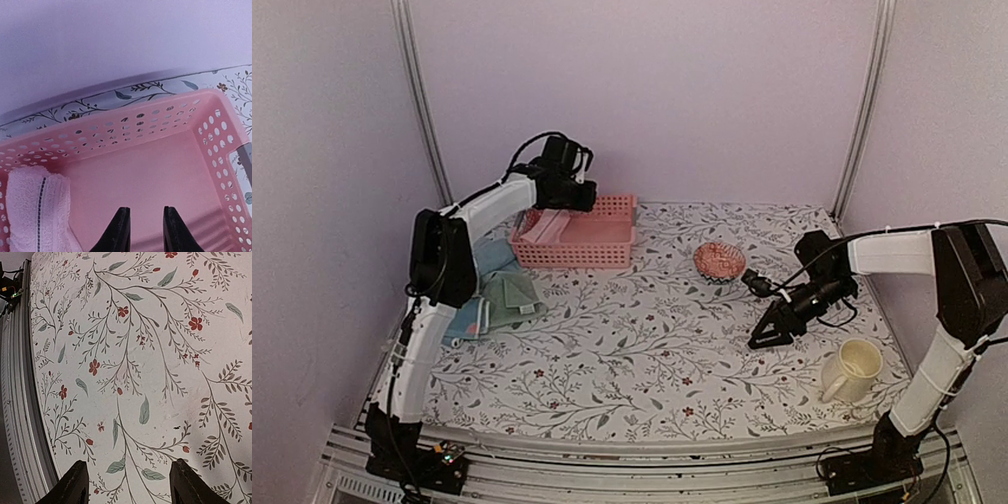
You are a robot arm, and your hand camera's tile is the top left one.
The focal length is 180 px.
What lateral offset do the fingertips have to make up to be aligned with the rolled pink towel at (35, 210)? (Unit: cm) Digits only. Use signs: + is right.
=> -11
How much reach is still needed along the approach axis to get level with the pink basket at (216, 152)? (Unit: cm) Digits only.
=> 9
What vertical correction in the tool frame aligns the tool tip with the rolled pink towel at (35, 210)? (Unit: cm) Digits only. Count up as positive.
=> -5
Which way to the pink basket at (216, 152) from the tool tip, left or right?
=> right
